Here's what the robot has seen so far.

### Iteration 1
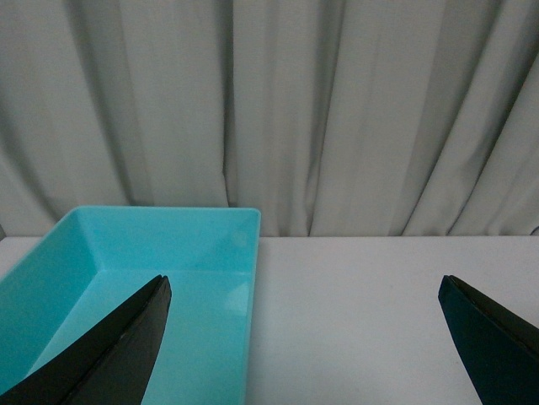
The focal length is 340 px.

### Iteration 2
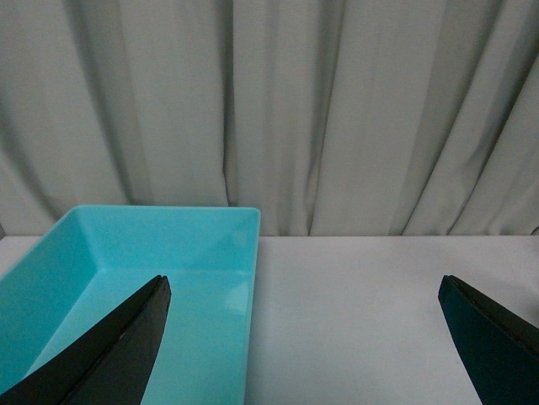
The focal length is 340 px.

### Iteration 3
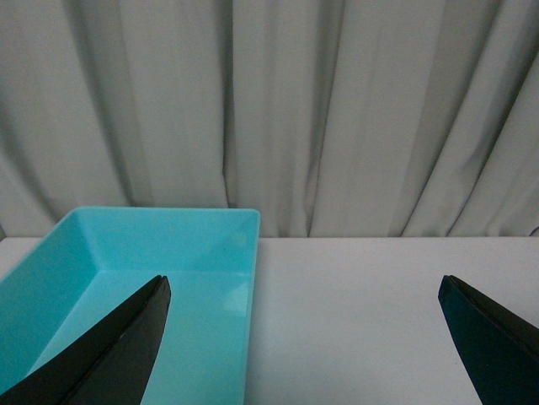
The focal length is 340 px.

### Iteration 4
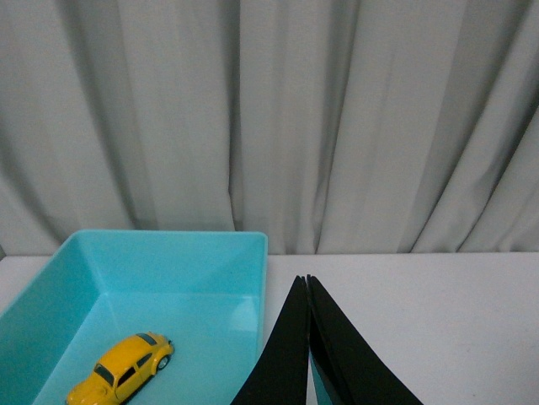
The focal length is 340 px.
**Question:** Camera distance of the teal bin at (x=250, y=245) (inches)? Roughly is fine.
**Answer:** I'd say 16 inches.

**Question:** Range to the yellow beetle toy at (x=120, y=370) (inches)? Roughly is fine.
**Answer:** The camera is 12 inches from the yellow beetle toy at (x=120, y=370).

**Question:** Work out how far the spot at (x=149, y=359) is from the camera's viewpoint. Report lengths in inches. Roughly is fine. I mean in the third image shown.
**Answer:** 3 inches or so.

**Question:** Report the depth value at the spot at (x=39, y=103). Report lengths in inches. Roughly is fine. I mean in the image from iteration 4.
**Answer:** Looks like 15 inches.

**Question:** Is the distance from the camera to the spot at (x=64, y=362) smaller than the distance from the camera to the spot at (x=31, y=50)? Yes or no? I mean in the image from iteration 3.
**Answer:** Yes.

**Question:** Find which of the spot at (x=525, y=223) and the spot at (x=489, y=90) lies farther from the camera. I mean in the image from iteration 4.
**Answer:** The spot at (x=525, y=223) is the farther one.

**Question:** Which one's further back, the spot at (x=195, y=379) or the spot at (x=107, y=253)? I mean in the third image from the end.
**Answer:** The farther one is the spot at (x=107, y=253).

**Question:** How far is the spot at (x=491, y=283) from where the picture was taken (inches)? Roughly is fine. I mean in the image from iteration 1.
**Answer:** The spot at (x=491, y=283) sits about 18 inches away.

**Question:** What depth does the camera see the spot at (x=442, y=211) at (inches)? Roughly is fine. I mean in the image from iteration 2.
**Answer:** Approximately 20 inches.

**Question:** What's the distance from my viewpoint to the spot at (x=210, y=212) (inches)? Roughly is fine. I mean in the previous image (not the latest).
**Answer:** The camera is 17 inches from the spot at (x=210, y=212).

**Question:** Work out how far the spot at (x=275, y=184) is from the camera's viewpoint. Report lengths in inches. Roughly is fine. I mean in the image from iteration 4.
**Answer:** Looks like 18 inches.

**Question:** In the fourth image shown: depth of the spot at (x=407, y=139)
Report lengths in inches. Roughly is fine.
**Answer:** I'd say 16 inches.

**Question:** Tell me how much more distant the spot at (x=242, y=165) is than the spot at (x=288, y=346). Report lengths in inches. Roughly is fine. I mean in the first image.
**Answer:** 3 inches more distance.

